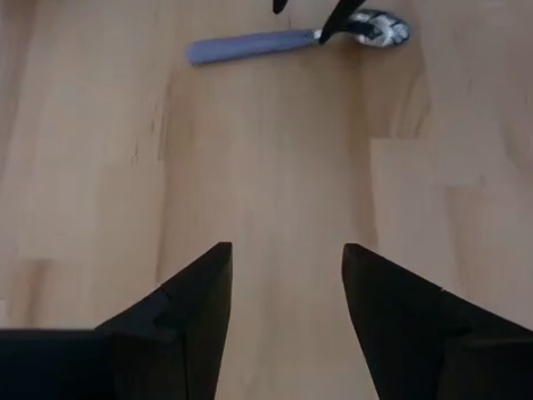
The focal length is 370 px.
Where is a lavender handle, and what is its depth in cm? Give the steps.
Pixel: (216, 50)
Opposite edges: (187, 54), (314, 35)
Size in the image = sqrt((314 - 187)^2 + (54 - 35)^2) = 128 px
True size: about 9.2 cm
Distance = focal length * true size / size in the image = 370 * 9.2 / 128 = 26.6 cm
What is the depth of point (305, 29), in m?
0.266
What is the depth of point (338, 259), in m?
0.223
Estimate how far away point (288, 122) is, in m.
0.249
